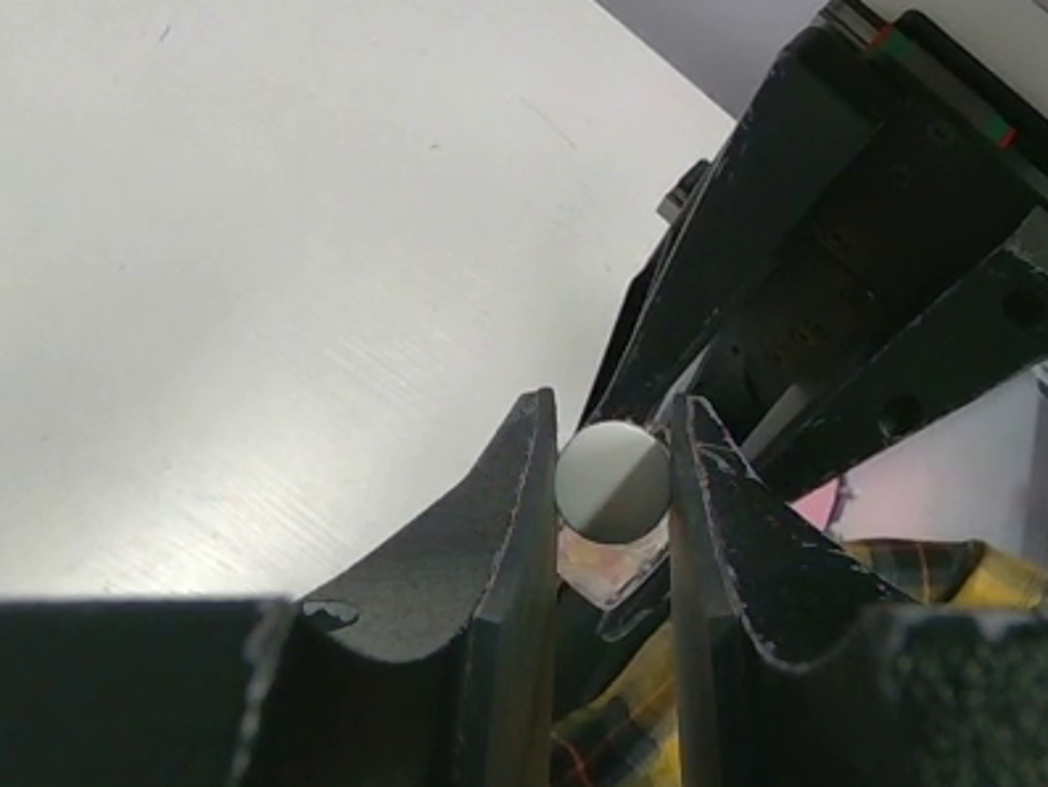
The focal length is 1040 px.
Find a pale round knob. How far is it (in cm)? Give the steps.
Location: (613, 468)
Endpoints: (612, 423), (612, 542)
Apparent span = 542 - 423 = 119 px
True span ≈ 1.4 cm
Depth = focal length · true span / apparent span = 1040 · 1.4 / 119 = 12.2 cm
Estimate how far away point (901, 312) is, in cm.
20.7
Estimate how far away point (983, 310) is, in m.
0.18
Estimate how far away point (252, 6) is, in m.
0.66
